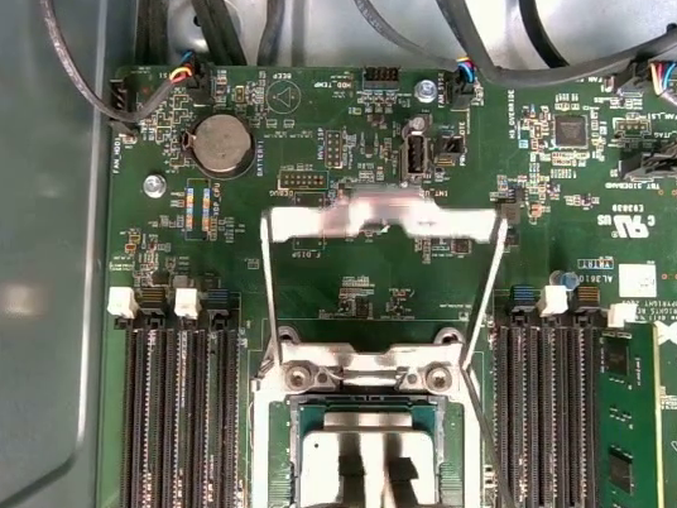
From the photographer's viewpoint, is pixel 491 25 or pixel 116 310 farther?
pixel 491 25

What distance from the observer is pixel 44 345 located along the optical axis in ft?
0.463

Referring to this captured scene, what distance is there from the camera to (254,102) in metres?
0.178

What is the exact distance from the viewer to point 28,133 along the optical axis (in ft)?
0.438

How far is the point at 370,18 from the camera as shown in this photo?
0.133 m

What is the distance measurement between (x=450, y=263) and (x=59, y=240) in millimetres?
125

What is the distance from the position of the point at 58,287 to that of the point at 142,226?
0.116ft

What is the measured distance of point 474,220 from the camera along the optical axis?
0.412ft

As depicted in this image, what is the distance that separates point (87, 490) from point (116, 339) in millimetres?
50

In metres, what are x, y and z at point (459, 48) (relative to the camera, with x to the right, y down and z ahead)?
(0.047, -0.080, 0.196)

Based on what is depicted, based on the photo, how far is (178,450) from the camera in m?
0.165

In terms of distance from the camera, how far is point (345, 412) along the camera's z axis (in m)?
0.161

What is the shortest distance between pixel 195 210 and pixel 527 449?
139 mm

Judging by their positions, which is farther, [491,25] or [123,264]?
[491,25]

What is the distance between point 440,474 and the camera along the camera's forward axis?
164mm

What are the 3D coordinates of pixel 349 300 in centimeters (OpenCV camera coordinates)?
(0.4, 1.6, 17.1)

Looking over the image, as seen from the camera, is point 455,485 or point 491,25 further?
point 491,25

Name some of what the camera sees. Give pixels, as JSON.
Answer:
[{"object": "cpu cover", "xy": [379, 217]}]
